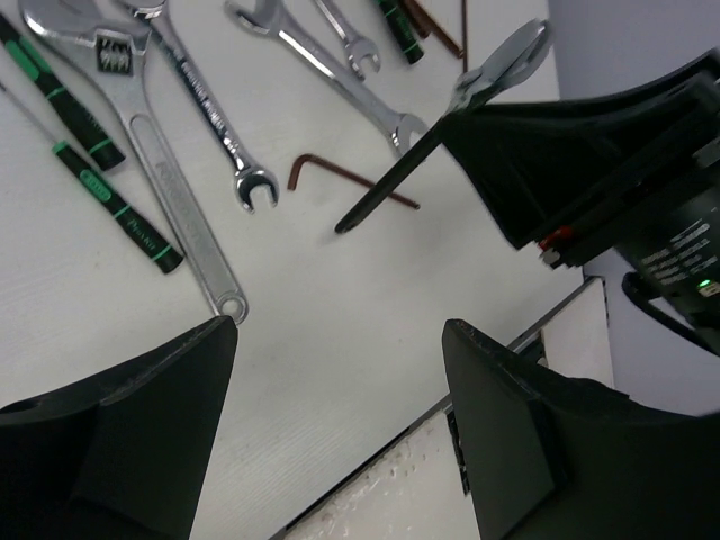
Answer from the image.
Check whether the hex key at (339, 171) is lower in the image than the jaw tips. no
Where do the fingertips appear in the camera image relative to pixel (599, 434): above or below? above
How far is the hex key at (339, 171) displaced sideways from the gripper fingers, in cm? 1.0 left
